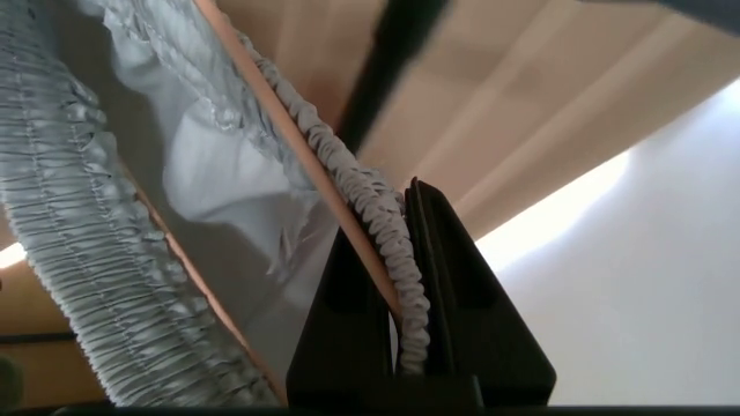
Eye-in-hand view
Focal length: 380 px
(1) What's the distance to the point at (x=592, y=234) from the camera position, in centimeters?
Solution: roughly 88 centimeters
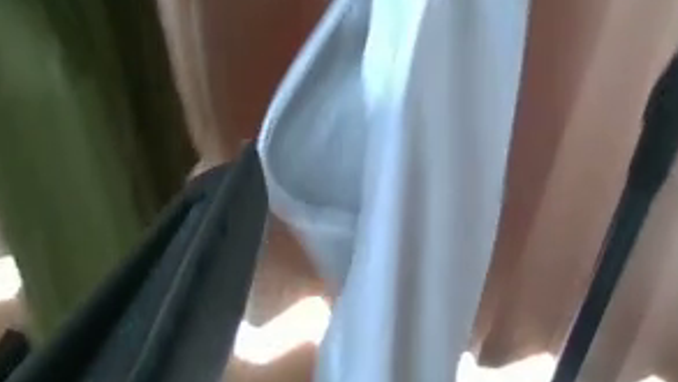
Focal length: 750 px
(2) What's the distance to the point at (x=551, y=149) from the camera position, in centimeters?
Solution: roughly 84 centimeters
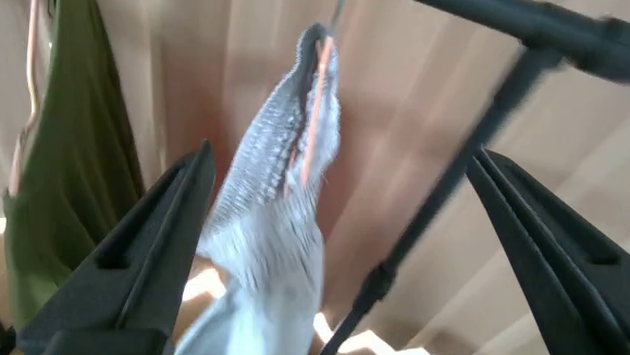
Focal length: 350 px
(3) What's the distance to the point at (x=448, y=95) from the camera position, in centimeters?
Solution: roughly 54 centimeters
